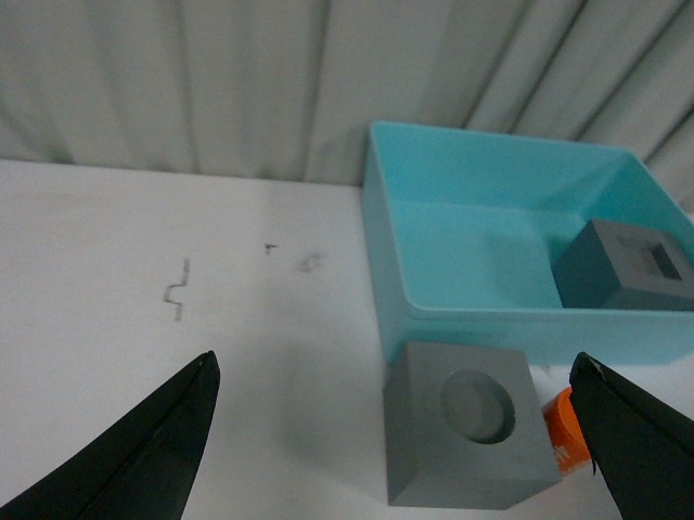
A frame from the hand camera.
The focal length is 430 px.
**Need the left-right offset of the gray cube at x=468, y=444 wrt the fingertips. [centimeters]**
6.5 centimeters right

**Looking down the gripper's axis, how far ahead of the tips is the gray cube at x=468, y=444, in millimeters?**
93 millimeters

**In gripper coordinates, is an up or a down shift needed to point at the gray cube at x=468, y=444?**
down

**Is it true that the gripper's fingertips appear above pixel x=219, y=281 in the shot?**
no

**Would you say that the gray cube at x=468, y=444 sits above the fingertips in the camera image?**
no

